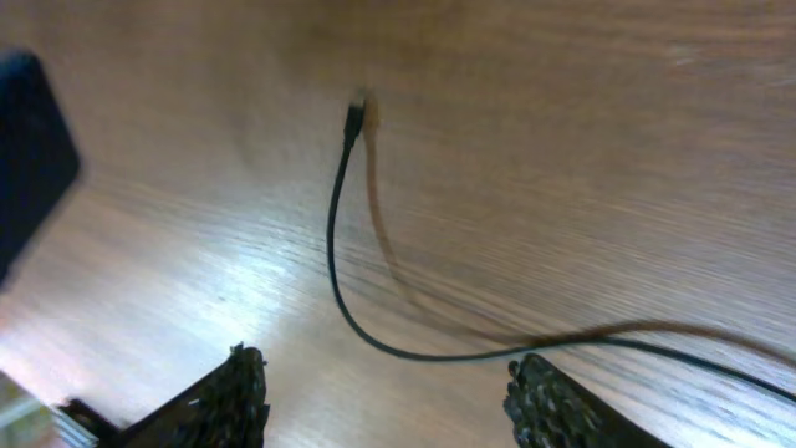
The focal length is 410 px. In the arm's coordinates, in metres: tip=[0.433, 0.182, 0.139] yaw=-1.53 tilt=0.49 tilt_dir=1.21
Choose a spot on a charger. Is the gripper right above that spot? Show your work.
Charger: pixel (332, 249)
Going straight down, the gripper lands at: (512, 231)
Offset right in the picture ≈ -0.115 m
Offset up in the picture ≈ -0.026 m
Picture right, in the arm's axes = (cos(yaw), sin(yaw)) = (cos(-1.53), sin(-1.53)) = (0.041, -0.999)
Picture up, in the arm's axes = (-sin(yaw), cos(yaw)) = (0.999, 0.041)
Move = offset right * picture right + offset up * picture up = -0.115 * (0.041, -0.999) + (-0.026) * (0.999, 0.041) = (-0.031, 0.114) m
Target = tip + move = (0.433, 0.182) + (-0.031, 0.114) = (0.402, 0.296) m
Distance to move = sqrt((-0.031)^2 + 0.114^2) = 0.118 m
Lined up (within 0.02 m)? 0.118 >= 0.02, so no
